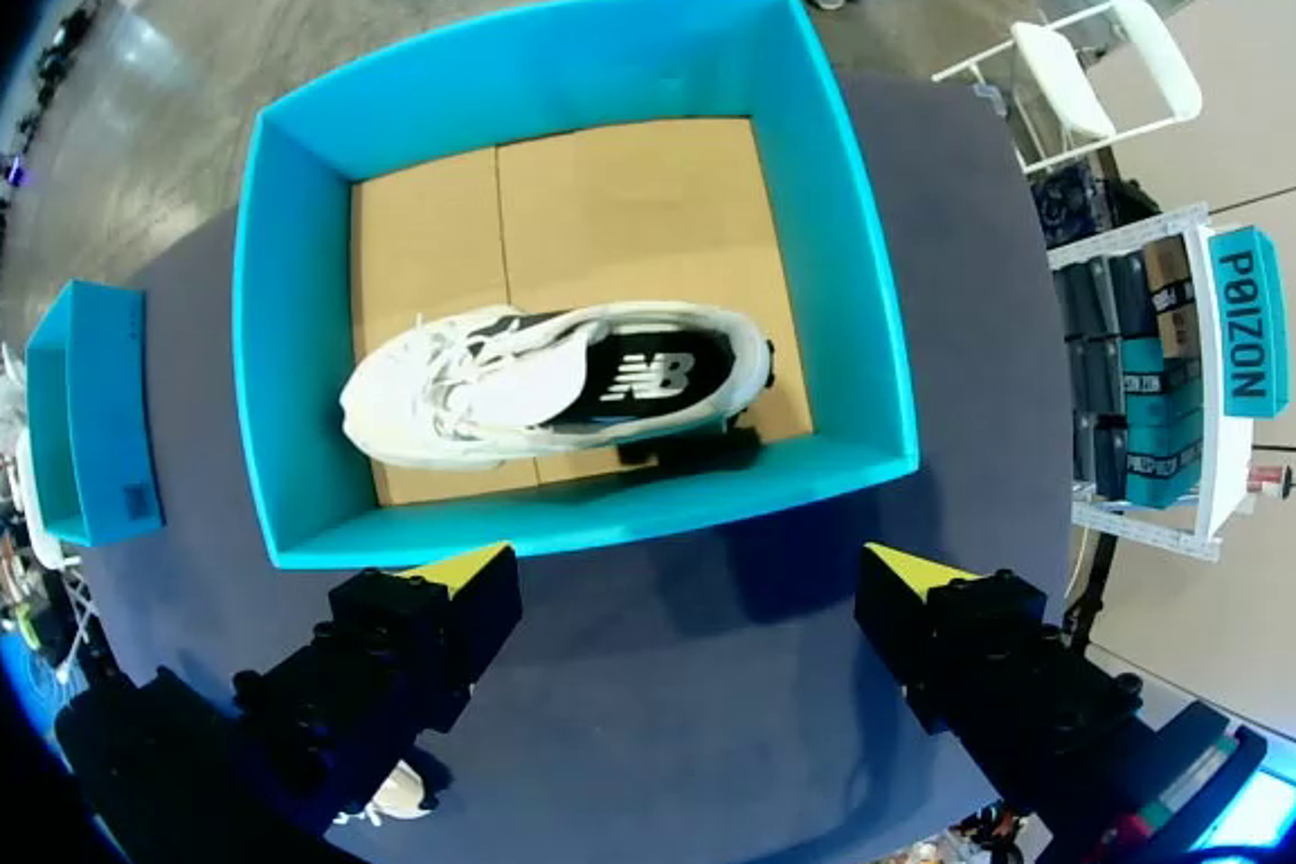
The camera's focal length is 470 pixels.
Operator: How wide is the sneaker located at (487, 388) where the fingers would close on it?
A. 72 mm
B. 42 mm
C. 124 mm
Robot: A
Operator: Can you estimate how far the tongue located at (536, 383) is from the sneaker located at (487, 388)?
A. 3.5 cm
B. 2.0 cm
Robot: A
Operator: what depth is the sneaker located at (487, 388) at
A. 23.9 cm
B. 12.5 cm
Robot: A
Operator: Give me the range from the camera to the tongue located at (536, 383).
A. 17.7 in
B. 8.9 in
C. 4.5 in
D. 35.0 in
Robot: B
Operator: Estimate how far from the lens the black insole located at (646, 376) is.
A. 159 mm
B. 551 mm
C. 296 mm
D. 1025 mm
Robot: C
